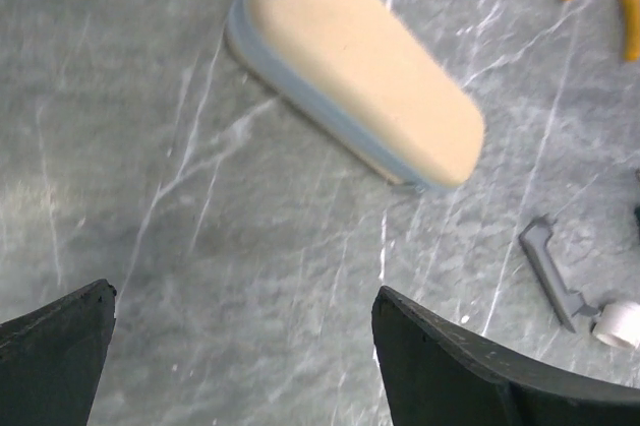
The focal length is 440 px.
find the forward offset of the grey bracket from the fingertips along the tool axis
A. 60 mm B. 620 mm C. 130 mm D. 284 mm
C
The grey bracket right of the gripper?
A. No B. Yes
B
